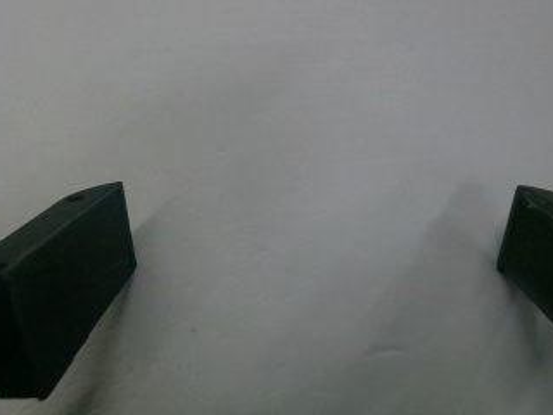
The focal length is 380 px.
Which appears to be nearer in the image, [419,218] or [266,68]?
[419,218]

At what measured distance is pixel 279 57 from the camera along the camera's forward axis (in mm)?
126

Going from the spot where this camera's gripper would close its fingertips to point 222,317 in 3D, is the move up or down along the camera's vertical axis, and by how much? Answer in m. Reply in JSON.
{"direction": "down", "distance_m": 0.025}

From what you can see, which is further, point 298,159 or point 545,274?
point 298,159

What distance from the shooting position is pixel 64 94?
0.121m

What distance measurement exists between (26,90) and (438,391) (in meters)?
0.146

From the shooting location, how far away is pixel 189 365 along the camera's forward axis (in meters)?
0.089

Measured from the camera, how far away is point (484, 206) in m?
0.103

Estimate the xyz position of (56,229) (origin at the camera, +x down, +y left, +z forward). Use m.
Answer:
(0.004, 0.037, 0.065)

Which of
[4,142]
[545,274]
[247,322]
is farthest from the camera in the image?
[4,142]

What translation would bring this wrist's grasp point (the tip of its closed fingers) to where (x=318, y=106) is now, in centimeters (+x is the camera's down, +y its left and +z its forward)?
(-3.4, 0.1, 0.7)

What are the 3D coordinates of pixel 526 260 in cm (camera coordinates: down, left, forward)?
(1.1, -5.2, 7.5)

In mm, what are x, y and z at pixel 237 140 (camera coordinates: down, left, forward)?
(-20, 11, 113)

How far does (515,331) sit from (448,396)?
0.024m

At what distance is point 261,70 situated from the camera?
0.406 ft

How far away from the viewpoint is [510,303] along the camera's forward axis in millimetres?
92

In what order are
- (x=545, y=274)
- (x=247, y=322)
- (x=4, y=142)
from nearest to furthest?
(x=545, y=274), (x=247, y=322), (x=4, y=142)

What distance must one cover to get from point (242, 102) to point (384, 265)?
6.5 cm

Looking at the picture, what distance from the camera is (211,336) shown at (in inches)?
3.59

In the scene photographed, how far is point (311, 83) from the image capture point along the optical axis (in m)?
0.121

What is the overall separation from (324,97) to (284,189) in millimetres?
35

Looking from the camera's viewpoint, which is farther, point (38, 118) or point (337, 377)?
point (38, 118)

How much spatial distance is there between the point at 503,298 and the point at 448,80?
7.1 cm

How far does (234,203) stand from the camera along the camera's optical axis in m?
0.105

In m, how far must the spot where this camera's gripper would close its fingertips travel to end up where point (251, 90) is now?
0.046

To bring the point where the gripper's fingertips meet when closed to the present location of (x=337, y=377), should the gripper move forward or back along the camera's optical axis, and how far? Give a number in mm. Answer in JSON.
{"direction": "back", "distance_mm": 25}

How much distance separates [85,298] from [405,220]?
0.079 meters
